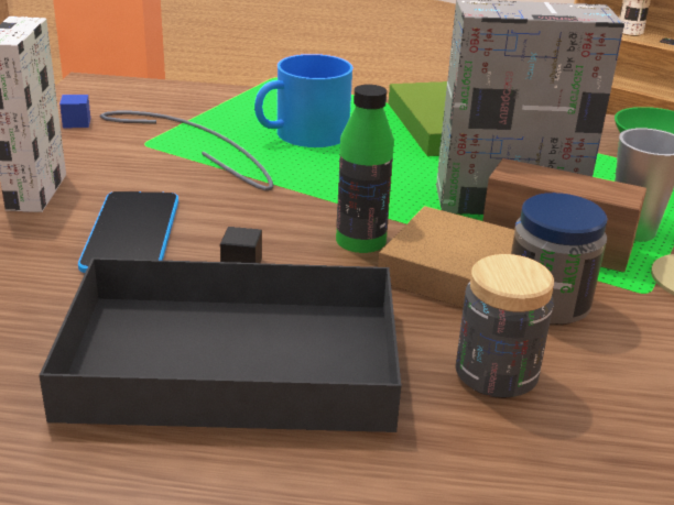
Can you tell how far the jar at [504, 326] is from the camera? Reply in plain English. The camera is separated from the jar at [504, 326] by 65 cm.
Can you tell how far the cup at [650, 172] is from the camera? Reply in plain English. The camera is separated from the cup at [650, 172] by 86 cm.
Can you tell how far the mug at [310, 99] is from the camera? Reply in plain English. The camera is separated from the mug at [310, 99] by 105 cm.
Can you tell how far the tray at [227, 342] is from the camera? Reply in plain English. The camera is separated from the tray at [227, 342] by 73 cm.
Can you tell how far the spot at [488, 292] is from the camera? Reply in plain English. The camera is separated from the spot at [488, 292] by 64 cm.
